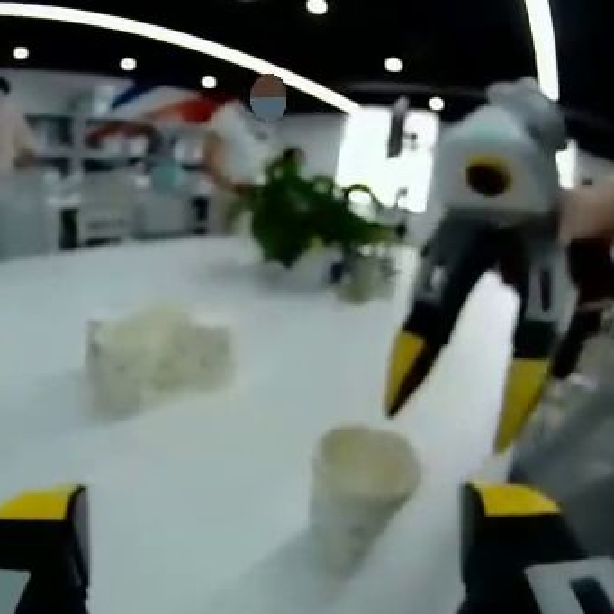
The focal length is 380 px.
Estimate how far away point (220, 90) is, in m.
5.24
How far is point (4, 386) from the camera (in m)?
0.39
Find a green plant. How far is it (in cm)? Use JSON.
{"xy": [299, 211], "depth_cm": 79.4}
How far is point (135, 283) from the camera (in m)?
0.83
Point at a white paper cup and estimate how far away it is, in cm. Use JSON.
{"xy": [366, 472], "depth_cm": 22.6}
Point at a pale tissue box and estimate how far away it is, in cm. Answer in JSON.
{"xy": [150, 355], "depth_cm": 41.5}
